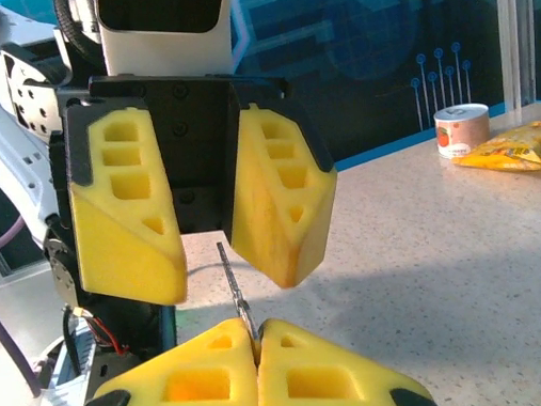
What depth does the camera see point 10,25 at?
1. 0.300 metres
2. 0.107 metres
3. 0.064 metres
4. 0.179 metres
1
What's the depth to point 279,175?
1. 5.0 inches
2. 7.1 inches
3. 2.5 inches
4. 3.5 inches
1
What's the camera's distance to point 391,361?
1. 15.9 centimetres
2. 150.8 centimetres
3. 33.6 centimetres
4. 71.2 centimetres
3
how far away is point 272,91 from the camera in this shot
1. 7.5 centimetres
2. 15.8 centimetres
2
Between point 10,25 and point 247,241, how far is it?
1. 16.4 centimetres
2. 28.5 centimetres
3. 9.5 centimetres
2
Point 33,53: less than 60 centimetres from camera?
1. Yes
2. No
1
